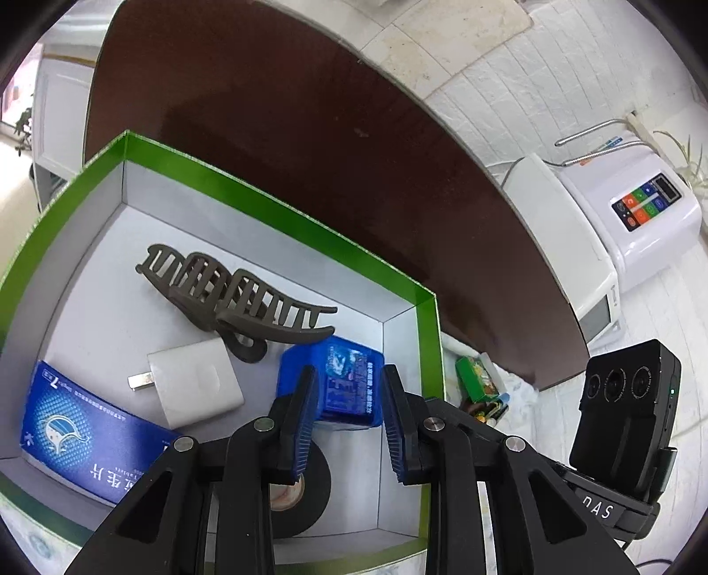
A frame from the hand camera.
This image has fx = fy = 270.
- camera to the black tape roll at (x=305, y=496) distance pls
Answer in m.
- around 0.130 m
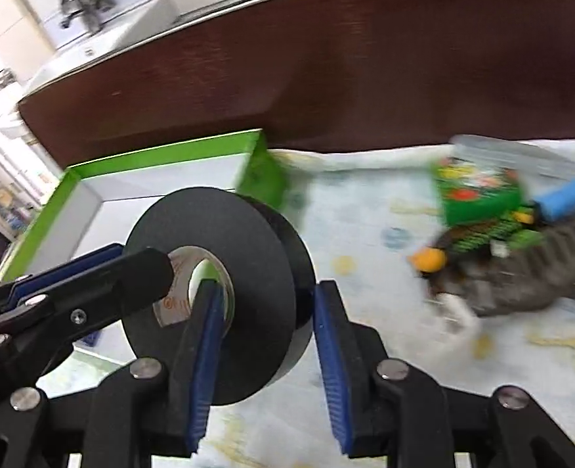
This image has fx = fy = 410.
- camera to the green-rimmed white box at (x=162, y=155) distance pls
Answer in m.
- around 0.356 m
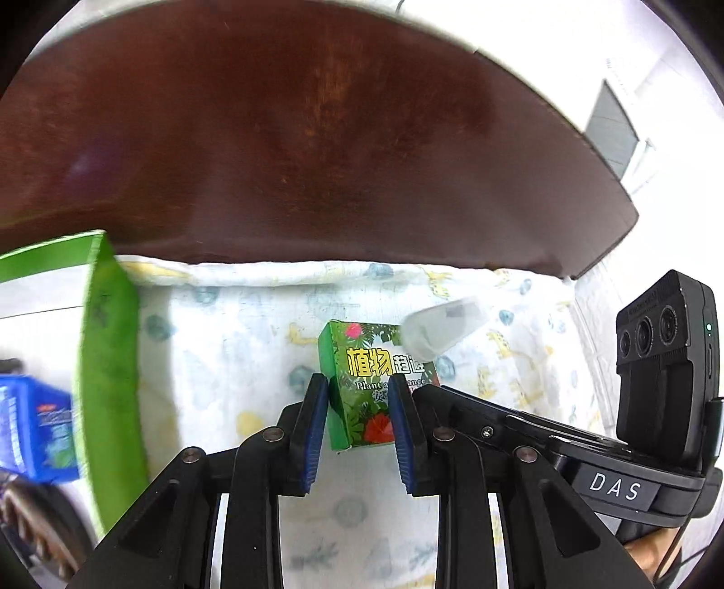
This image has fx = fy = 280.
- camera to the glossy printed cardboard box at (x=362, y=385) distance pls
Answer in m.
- around 0.125 m
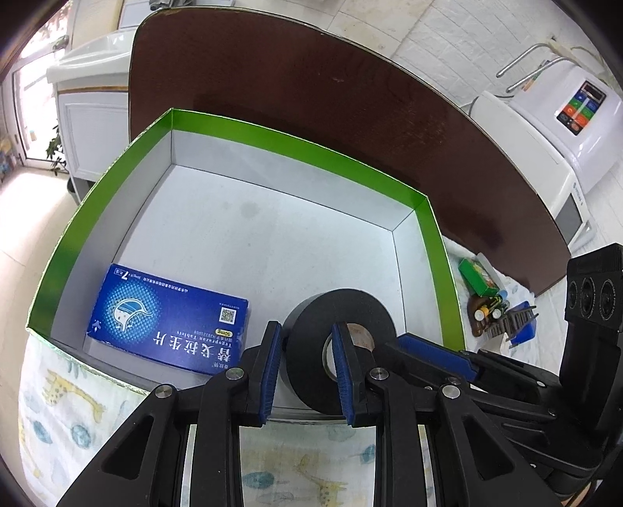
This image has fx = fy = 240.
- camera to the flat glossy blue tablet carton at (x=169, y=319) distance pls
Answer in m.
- around 0.123 m
